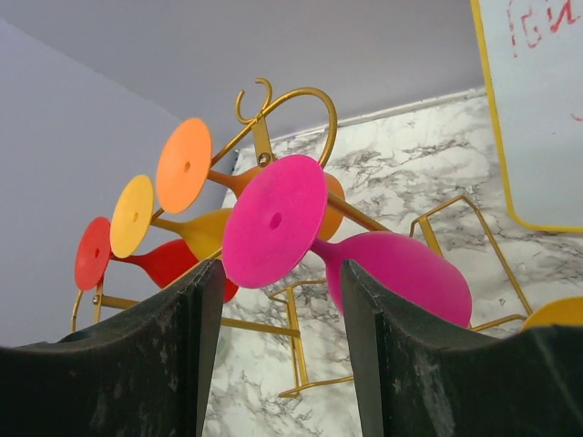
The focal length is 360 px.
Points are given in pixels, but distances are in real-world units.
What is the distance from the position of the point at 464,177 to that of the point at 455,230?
7.7 centimetres

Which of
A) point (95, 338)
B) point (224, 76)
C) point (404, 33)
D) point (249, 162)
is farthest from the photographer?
point (249, 162)

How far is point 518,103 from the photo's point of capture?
33.5 centimetres

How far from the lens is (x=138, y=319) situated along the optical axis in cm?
8.3

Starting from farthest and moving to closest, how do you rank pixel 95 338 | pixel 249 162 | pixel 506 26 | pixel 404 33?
pixel 249 162 > pixel 404 33 > pixel 506 26 > pixel 95 338

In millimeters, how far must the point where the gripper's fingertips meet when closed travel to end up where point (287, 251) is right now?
19

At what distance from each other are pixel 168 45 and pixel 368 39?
34.0 centimetres

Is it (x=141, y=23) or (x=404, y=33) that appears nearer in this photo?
(x=404, y=33)

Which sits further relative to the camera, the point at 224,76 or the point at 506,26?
the point at 224,76

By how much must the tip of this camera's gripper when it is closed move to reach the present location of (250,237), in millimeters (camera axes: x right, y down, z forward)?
(-18, -11, 41)

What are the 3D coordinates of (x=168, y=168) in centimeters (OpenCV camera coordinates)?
(-10.3, -4.3, 29.0)

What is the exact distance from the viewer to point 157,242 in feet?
2.725

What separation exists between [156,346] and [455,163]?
506 millimetres

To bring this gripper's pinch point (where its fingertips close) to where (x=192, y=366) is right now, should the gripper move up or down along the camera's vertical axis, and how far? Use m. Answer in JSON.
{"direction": "down", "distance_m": 0.022}

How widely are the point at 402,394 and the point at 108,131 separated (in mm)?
842

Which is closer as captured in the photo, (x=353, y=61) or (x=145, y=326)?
(x=145, y=326)

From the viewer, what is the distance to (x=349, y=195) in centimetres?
61.5

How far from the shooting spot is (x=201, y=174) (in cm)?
25.3

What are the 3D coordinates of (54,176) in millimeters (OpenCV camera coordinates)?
(-469, -88, 690)

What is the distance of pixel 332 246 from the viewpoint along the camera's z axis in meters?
0.216

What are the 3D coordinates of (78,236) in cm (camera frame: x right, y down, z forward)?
(-43.9, 3.1, 72.0)

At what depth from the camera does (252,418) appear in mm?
588

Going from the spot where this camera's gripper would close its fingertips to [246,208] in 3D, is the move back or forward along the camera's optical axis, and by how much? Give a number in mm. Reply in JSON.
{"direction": "forward", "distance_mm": 54}

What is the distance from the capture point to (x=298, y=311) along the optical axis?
601 millimetres

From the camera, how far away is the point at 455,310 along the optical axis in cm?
23.6

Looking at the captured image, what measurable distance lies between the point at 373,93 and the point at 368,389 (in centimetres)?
58.4

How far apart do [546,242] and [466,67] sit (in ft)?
0.858
